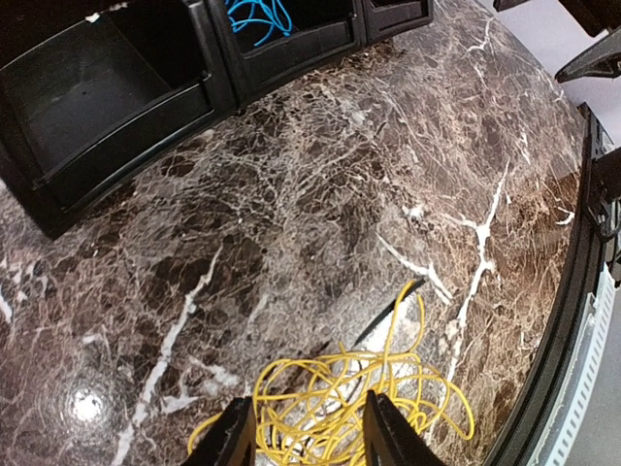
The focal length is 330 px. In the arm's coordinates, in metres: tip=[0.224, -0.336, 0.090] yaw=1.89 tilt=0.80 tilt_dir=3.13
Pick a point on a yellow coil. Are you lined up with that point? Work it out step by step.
Yellow coil: at (313, 426)
Spot straight below the gripper: (263, 383)
Gap right in the image ≈ 0.028 m
Gap up in the image ≈ -0.026 m
Image right, in the arm's axes = (cos(yaw), sin(yaw)) = (cos(1.89), sin(1.89)) = (-0.314, 0.949)
Image up, in the arm's axes = (-sin(yaw), cos(yaw)) = (-0.949, -0.314)
Move = gap right × image right + gap up × image up = 0.028 × (-0.314, 0.949) + (-0.026) × (-0.949, -0.314) = (0.016, 0.035) m
New position = tip + move = (0.224, -0.336) + (0.016, 0.035) = (0.240, -0.301) m
Length of the move = √(0.016² + 0.035²) = 0.038 m
Lined up (within 0.02 m)? 0.038 ≥ 0.02, so no
